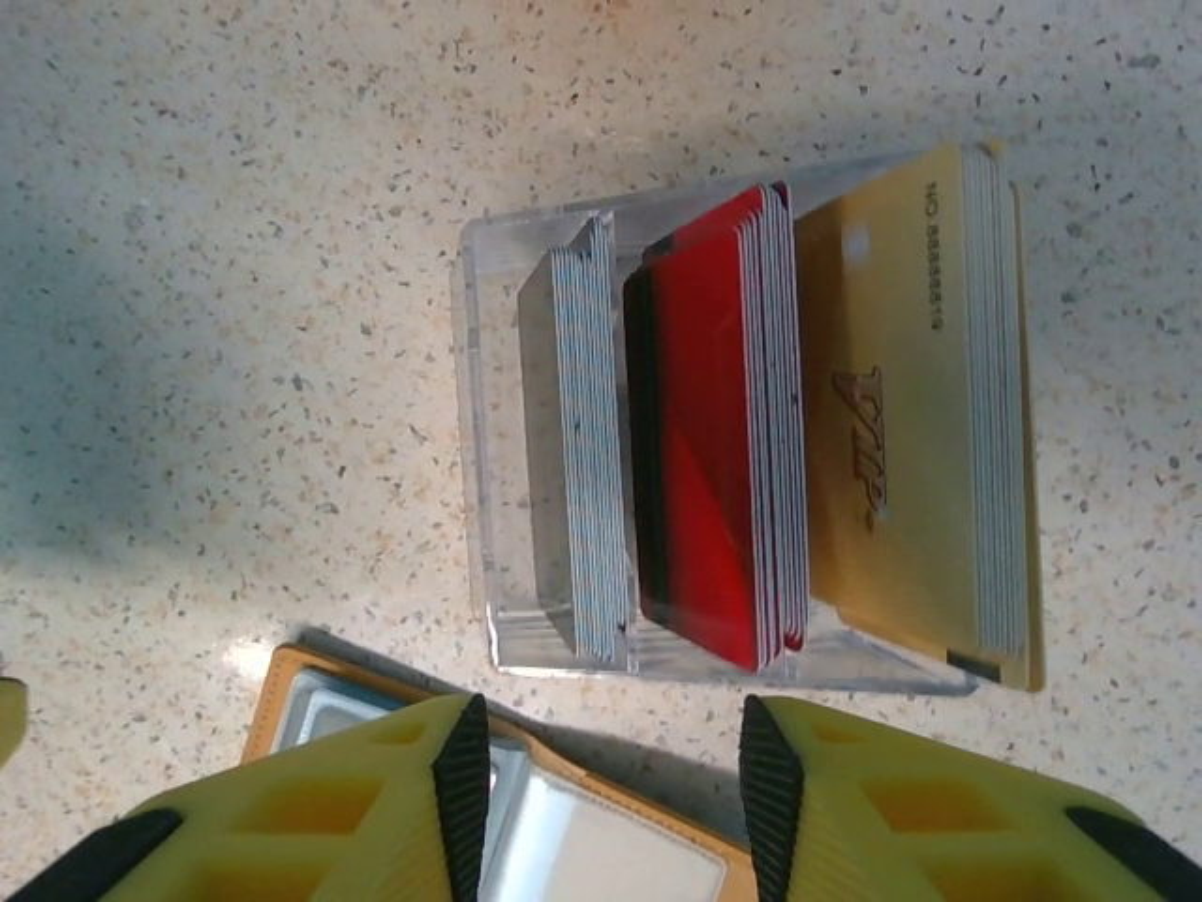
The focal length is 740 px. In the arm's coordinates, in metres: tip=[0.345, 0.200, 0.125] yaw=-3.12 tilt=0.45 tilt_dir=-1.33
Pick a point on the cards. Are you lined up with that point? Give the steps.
Cards: pixel (724, 433)
Spot straight below the gripper: (644, 615)
Gap right in the picture: about 0.017 m
Gap up in the picture: about 0.039 m
Picture right, in the arm's axes = (cos(yaw), sin(yaw)) = (cos(-3.12), sin(-3.12)) = (-1.000, -0.022)
Picture up, in the arm's axes = (-sin(yaw), cos(yaw)) = (0.022, -1.000)
Move = gap right * picture right + gap up * picture up = 0.017 * (-1.000, -0.022) + 0.039 * (0.022, -1.000) = (-0.016, -0.039) m
Target = tip + move = (0.345, 0.200) + (-0.016, -0.039) = (0.329, 0.161) m
Length of the move = sqrt((-0.016)^2 + (-0.039)^2) = 0.042 m
Lined up (within 0.02 m)? 0.042 >= 0.02, so no
